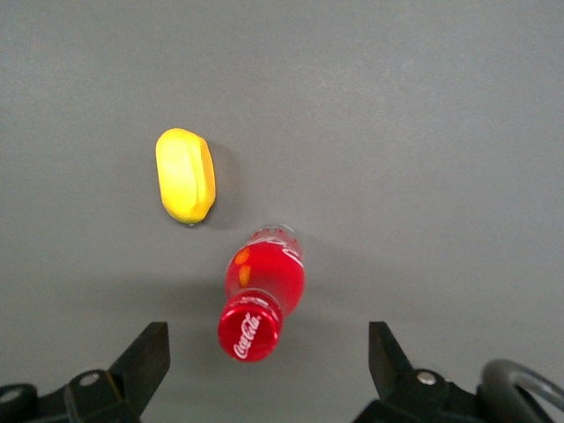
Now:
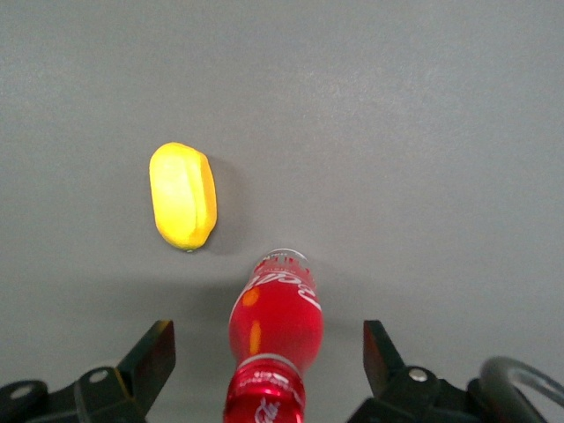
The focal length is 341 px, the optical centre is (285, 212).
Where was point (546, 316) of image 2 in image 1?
[511, 284]
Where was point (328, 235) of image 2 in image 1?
[315, 212]
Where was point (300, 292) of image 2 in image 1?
[285, 250]
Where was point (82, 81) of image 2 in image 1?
[94, 74]
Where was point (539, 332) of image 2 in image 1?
[505, 298]
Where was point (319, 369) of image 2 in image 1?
[308, 332]
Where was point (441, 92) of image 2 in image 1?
[417, 82]
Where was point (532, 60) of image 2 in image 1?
[498, 53]
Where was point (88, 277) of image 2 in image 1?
[101, 249]
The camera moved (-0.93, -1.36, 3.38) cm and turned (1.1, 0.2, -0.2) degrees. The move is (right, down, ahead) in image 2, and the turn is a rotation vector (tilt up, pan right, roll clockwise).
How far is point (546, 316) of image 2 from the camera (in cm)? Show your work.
Same point in image 1: (511, 284)
Lens distortion: small
With the camera's turn undone = (511, 284) rotated by (-1.1, -0.2, 0.2) degrees = (510, 291)
Disparity in x = 510 - 546 = -36 px
Pixels from centre = 510 - 285 = 225 px
Depth = (focal length · move right - pixels from centre · move ahead) / disparity = (341 · (-0.93) - 225 · 3.38) / (-36) = (-317.13 - 760.5) / (-36) = -1077.63 / (-36) = 29.9 cm
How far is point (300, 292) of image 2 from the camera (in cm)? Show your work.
Same point in image 1: (285, 250)
Lens distortion: small
With the camera's turn undone = (285, 250) rotated by (-1.1, -0.2, 0.2) degrees = (284, 257)
Disparity in y = 257 - 292 = -35 px
Pixels from centre = 257 - 212 = 45 px
Depth = (focal length · move down - pixels from centre · move ahead) / disparity = (341 · (-1.36) - 45 · 3.38) / (-35) = (-463.76 - 152.1) / (-35) = -615.86 / (-35) = 17.6 cm
